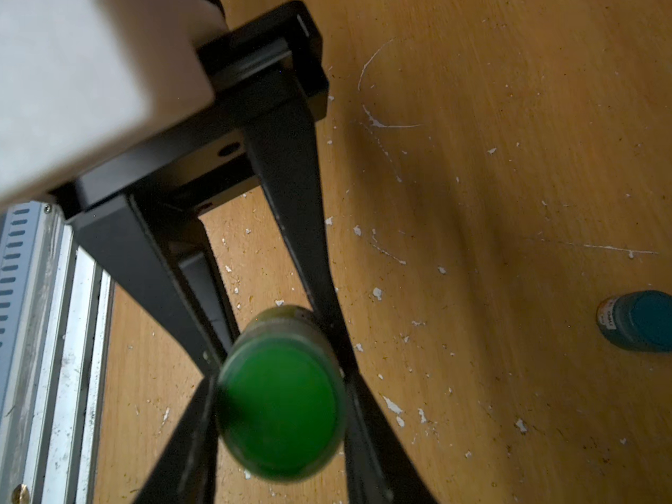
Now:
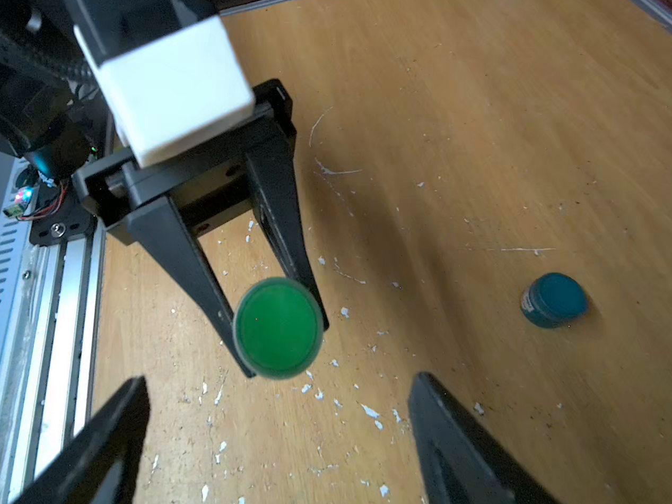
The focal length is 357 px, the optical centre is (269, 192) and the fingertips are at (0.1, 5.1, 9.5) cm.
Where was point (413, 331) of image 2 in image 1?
[455, 326]
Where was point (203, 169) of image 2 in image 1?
[183, 152]
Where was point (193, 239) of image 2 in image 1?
[168, 248]
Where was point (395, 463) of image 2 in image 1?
[414, 464]
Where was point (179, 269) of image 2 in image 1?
[149, 295]
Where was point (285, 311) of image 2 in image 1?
[288, 388]
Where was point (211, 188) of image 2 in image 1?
[207, 167]
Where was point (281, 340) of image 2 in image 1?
[284, 431]
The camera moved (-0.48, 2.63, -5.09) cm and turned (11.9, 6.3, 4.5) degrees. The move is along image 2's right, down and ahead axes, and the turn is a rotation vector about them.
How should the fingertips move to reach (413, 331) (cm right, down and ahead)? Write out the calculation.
Same point in image 1: (455, 326)
Lens distortion: small
Corrected for the turn = (455, 326) rotated by (-11.9, -6.3, -4.5) degrees = (436, 394)
Shift in y = 394 - 331 = 63 px
Pixels from centre = 394 - 192 = 202 px
Depth = (focal length * move down - pixels from centre * move ahead) / shift = (357 * 2.63 - 202 * (-5.09)) / 63 = (938.91 - (-1028.18)) / 63 = 1967.09 / 63 = 31.2 cm
Right of the camera ~ 12.6 cm
Down from the camera ~ 11.4 cm
From the fingertips = (right, down, depth) - fingertips = (12.6, 11.4, 31.2) - (0.1, 5.1, 9.5) = (12.5, 6.3, 21.7) cm
Between the fingers? no
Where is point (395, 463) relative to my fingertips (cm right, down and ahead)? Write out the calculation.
Same point in image 1: (414, 464)
Lens distortion: small
Corrected for the turn = (414, 464) rotated by (-11.9, -6.3, -4.5) degrees = (421, 573)
Shift in y = 573 - 463 = 110 px
Pixels from centre = 573 - 192 = 381 px
Depth = (focal length * move down - pixels from centre * move ahead) / shift = (357 * 2.63 - 381 * (-5.09)) / 110 = (938.91 - (-1939.29)) / 110 = 2878.2 / 110 = 26.2 cm
Right of the camera ~ 9.3 cm
Down from the camera ~ 18.6 cm
From the fingertips = (right, down, depth) - fingertips = (9.3, 18.6, 26.2) - (0.1, 5.1, 9.5) = (9.2, 13.5, 16.7) cm
Between the fingers? no
